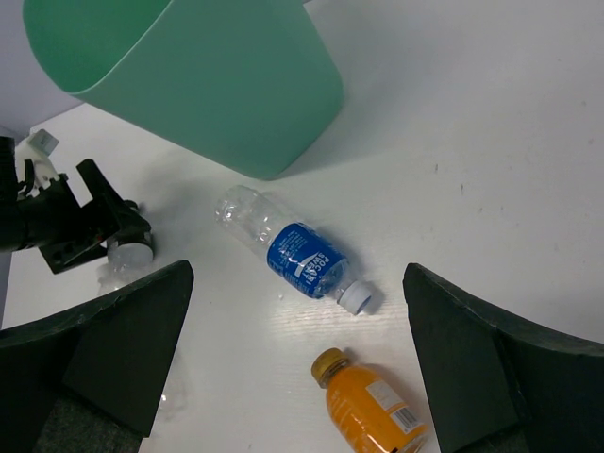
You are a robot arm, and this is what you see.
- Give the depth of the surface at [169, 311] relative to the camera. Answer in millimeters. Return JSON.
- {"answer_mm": 129}
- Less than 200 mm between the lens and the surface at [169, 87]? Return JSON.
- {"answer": false}
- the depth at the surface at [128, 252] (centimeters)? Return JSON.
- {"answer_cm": 51}
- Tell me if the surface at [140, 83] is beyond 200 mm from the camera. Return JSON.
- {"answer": true}
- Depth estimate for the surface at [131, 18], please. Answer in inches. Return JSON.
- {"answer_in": 16}
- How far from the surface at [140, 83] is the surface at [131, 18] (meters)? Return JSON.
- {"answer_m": 0.20}
